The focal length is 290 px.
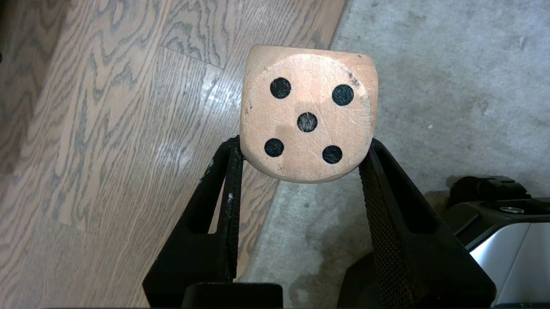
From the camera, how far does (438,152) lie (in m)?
0.531

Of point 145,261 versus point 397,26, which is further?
point 145,261

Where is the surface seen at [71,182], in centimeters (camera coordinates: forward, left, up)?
(56.0, 39.9, -5.4)

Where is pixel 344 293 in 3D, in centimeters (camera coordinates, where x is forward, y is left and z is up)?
(49.8, -12.1, -24.4)

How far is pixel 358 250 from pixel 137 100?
1.662 ft

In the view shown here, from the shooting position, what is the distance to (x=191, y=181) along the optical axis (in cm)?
55.0

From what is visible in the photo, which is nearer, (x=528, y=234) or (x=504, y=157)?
(x=528, y=234)

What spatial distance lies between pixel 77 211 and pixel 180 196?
21.3cm

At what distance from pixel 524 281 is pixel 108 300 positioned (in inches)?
27.06

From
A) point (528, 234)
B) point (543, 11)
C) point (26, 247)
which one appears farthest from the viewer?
point (26, 247)

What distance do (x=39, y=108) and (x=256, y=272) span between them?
1.708ft

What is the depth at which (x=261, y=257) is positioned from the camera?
55.8 centimetres

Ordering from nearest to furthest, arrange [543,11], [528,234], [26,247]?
[528,234]
[543,11]
[26,247]

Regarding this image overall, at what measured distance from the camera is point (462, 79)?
1.689ft

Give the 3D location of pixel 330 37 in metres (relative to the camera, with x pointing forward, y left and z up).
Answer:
(0.515, -0.100, 0.211)

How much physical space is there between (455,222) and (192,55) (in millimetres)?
487

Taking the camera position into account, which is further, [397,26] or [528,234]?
[397,26]

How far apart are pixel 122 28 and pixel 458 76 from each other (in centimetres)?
61.4

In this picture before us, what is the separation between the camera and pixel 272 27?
0.515 metres

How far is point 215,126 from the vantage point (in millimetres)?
538

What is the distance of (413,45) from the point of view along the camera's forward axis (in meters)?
0.510

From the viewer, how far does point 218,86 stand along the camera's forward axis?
0.529 meters

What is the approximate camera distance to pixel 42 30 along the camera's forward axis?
0.522 m
